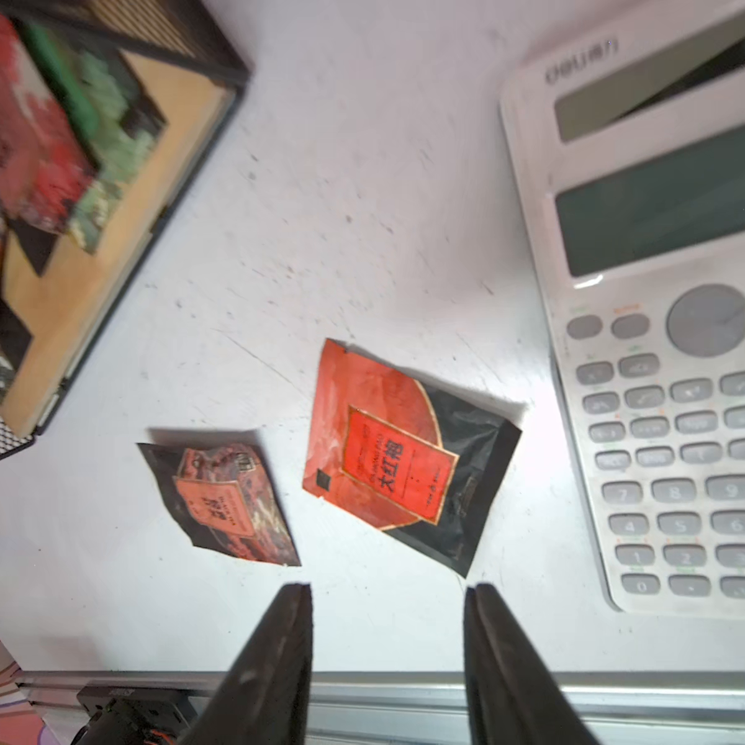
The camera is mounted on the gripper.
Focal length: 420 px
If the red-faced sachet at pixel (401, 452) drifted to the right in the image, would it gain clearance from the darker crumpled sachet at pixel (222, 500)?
yes
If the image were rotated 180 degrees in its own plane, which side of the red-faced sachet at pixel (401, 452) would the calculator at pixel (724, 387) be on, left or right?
left
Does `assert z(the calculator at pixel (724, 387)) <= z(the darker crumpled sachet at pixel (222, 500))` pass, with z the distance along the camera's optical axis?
yes
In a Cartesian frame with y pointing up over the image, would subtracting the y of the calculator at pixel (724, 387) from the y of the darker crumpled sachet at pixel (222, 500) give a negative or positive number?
negative
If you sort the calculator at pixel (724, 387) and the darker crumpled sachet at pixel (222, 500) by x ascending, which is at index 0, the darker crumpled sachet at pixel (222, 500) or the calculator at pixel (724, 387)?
the darker crumpled sachet
